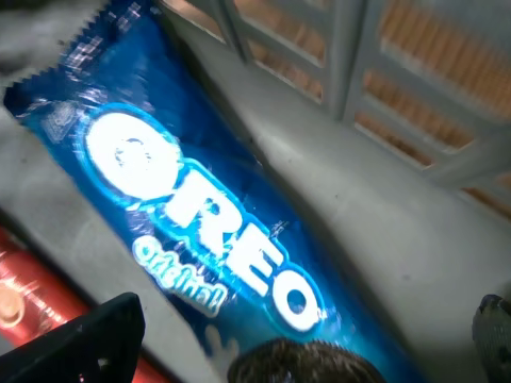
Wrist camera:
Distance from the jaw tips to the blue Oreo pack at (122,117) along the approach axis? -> 3.1 cm.
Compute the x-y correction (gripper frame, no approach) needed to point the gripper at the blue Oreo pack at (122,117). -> Left: 5.4 cm, then up: 4.7 cm.
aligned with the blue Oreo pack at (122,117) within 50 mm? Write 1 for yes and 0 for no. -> 0
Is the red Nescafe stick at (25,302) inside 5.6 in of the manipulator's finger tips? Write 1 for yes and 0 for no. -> 1
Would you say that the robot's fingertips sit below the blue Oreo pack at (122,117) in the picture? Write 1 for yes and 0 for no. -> 1.
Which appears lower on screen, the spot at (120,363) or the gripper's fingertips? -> The spot at (120,363).
